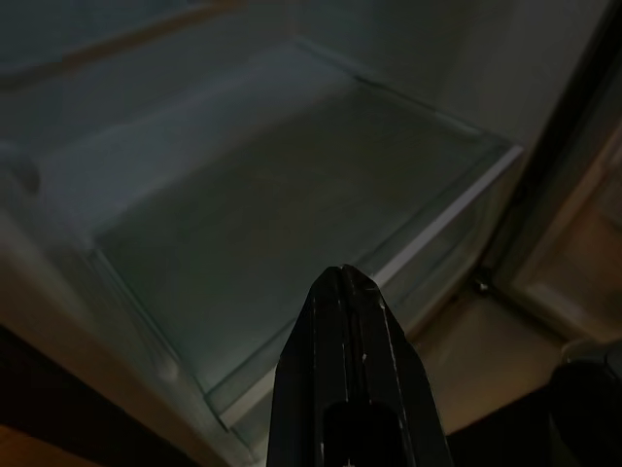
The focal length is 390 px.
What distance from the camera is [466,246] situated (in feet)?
1.926

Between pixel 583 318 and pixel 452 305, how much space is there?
184 mm

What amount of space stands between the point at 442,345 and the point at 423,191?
0.979 ft

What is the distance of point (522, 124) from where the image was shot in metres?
0.445

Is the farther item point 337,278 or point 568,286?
point 568,286

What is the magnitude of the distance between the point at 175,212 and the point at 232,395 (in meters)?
0.205

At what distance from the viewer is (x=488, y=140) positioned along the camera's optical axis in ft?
1.538

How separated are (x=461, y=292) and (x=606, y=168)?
31.4 cm

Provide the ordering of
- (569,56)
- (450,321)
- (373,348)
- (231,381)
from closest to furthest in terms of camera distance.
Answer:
(373,348)
(231,381)
(569,56)
(450,321)

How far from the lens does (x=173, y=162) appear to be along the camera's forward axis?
0.445m

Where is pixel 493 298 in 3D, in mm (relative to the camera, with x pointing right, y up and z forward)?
(301, -102, 647)

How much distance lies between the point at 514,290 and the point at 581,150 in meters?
0.251

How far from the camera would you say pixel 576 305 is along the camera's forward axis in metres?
0.532

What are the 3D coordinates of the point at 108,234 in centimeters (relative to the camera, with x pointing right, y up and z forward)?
(-20.4, 0.2, 38.6)

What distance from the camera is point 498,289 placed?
0.625 meters

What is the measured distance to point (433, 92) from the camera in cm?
49.6

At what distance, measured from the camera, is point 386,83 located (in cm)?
53.6

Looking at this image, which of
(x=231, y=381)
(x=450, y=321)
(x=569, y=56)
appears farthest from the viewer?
(x=450, y=321)

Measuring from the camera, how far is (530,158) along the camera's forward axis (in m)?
0.461

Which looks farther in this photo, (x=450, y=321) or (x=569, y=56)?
(x=450, y=321)

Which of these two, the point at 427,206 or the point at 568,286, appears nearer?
the point at 427,206

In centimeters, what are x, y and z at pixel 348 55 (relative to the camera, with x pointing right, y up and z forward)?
(5.1, 25.5, 54.7)

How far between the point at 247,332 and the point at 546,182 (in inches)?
15.38
